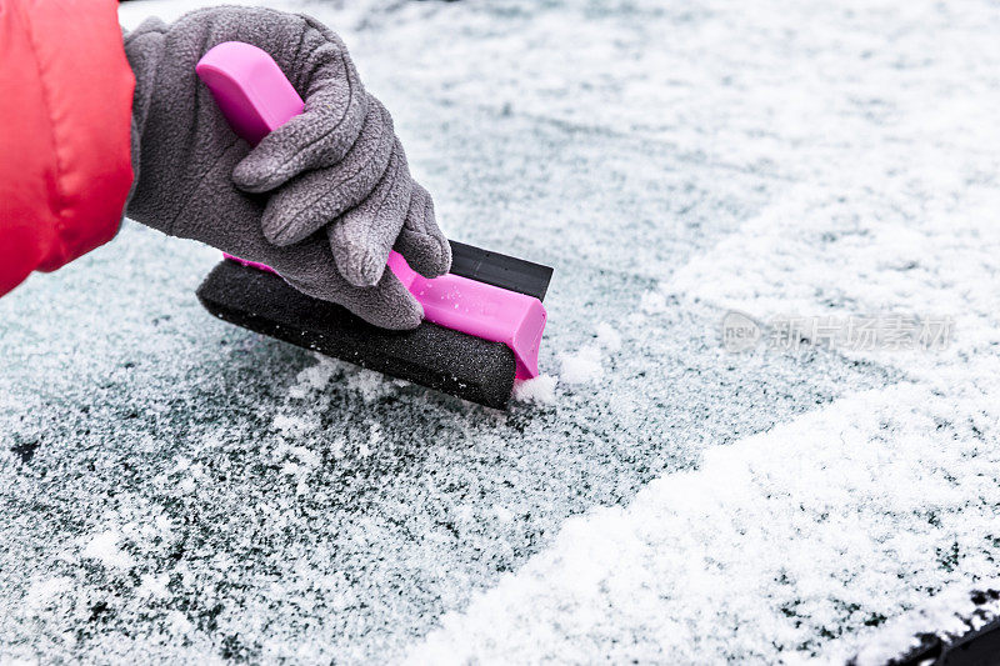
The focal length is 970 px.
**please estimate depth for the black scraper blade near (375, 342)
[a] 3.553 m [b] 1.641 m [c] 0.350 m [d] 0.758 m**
c

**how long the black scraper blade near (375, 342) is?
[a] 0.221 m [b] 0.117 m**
b

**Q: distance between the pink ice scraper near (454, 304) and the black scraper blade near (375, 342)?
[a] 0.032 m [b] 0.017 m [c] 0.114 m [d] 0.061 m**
a

